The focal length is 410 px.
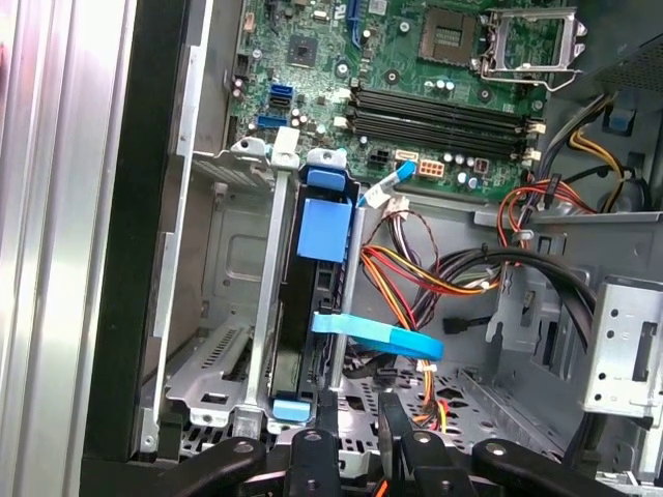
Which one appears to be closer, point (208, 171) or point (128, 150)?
point (128, 150)

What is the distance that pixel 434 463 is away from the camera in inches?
3.91

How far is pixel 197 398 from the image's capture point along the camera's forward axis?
0.194 metres

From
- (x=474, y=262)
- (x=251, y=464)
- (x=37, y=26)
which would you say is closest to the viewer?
(x=251, y=464)

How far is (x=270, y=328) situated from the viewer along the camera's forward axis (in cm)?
18.8

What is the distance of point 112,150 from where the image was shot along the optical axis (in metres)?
0.330

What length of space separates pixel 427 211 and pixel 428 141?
0.056 metres

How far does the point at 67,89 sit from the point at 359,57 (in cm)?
23.5

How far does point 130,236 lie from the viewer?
162 millimetres

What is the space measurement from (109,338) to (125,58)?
0.858 feet

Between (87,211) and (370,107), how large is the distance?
243 mm

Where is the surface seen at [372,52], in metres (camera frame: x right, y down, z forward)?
(0.032, -0.157, 0.317)

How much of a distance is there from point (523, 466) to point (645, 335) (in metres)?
0.132

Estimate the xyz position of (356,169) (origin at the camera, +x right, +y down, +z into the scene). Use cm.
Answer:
(2.0, -6.6, 32.1)

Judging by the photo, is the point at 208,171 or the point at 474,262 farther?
the point at 474,262

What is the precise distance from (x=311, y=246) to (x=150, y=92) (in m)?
0.089

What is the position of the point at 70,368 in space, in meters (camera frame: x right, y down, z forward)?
(-0.218, 0.095, 0.338)

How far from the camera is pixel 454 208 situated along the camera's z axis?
13.34 inches

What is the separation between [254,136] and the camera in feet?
1.031

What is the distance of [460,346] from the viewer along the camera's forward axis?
352 millimetres

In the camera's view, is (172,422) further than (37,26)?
No

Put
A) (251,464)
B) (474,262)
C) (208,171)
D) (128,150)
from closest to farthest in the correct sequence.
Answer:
(251,464), (128,150), (208,171), (474,262)

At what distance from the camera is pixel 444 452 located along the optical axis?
0.105 m
